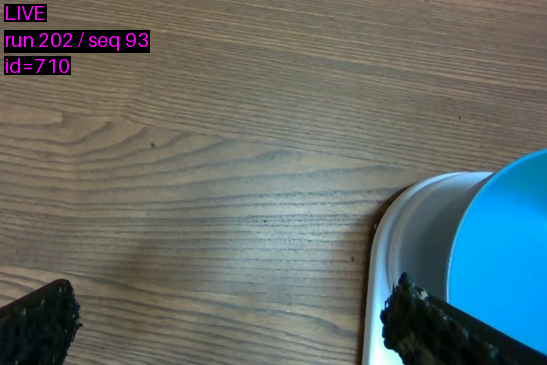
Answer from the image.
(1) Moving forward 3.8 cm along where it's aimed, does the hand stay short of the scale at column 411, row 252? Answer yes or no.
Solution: yes
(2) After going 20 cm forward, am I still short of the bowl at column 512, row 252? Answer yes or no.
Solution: no
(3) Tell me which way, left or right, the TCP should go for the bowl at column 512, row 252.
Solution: right
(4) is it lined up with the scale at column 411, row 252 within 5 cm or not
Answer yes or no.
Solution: no
